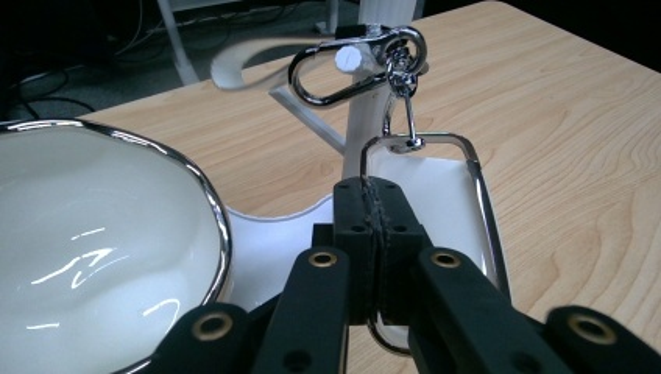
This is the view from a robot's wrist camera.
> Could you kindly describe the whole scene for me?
A light wood-grain table holds a cream bowl with a shiny metallic rim on the left and a white stand near the middle. A silver clip with a rectangular metal loop below it hangs by the stand, and a black gripper extends in from the bottom. The background is dark, with some cables visible on the floor at the upper left.
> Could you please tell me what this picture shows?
A black robot gripper reaches over a wood-grain table toward a rectangular metal loop hanging from a shiny clip, with a cream bowl off to the left.
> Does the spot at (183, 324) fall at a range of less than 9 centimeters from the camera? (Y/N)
Y
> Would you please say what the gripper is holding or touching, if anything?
Its closed jaws appear to be gripping one side of a rectangular metal loop.
